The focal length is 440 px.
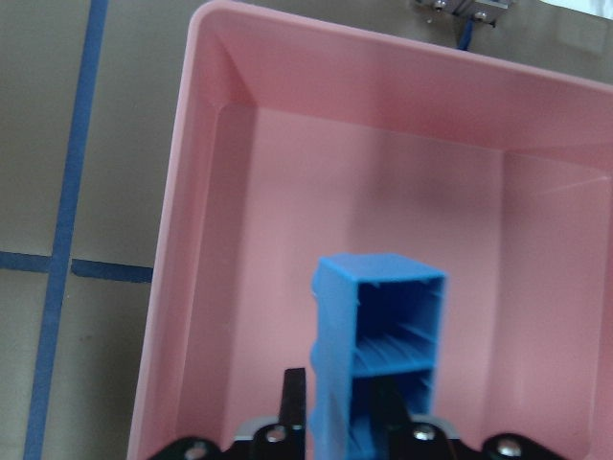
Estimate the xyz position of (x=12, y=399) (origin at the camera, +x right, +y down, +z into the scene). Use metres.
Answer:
(-0.179, 0.102, 0.264)

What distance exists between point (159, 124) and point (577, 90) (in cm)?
24.1

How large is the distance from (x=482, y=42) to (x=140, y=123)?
248mm

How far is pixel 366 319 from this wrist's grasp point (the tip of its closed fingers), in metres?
0.03

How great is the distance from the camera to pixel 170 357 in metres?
0.23

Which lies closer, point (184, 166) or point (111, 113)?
point (184, 166)

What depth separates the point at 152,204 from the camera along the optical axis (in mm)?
281

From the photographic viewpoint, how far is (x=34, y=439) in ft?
0.87

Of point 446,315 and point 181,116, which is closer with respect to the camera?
point 181,116

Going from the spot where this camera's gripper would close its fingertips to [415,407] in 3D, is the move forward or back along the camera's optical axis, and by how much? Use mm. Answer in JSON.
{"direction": "back", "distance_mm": 22}

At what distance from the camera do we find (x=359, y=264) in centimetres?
17.5

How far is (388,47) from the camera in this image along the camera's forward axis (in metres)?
0.21

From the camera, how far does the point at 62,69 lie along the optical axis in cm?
27.5

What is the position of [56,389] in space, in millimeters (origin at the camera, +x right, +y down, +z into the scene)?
(-155, 98, 269)

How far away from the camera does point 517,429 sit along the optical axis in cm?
31.7

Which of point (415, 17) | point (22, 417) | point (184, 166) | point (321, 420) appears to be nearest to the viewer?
point (321, 420)

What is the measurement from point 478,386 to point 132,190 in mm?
270

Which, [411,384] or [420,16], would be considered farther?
[420,16]

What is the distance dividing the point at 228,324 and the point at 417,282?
0.15 meters

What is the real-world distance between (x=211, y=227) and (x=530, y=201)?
22.9 cm

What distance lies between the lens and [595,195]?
335 millimetres

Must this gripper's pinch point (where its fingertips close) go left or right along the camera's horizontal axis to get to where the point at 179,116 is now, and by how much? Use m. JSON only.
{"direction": "left", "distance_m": 0.068}

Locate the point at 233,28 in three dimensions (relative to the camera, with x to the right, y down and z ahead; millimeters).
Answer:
(-36, -92, 203)

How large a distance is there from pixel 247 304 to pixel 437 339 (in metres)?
0.14

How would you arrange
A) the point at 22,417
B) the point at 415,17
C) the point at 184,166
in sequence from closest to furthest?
the point at 184,166 < the point at 22,417 < the point at 415,17

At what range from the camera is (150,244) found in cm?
28.1

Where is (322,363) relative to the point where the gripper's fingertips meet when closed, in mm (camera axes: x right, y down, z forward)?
(-7, -4, 19)
